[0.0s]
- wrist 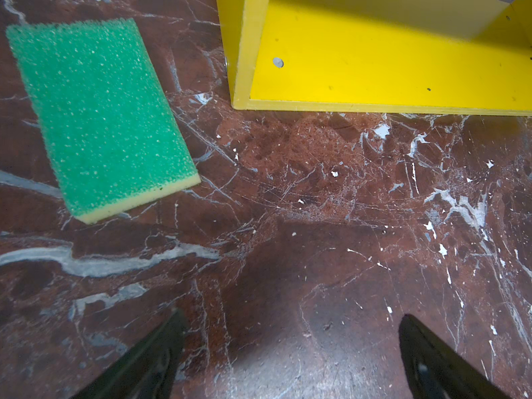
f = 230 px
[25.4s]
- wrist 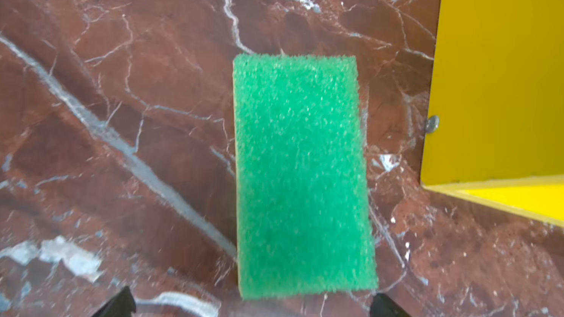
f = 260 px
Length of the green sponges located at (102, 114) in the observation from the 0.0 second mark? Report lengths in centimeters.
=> About 11.5 cm
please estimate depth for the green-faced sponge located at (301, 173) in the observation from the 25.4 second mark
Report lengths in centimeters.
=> About 12.9 cm
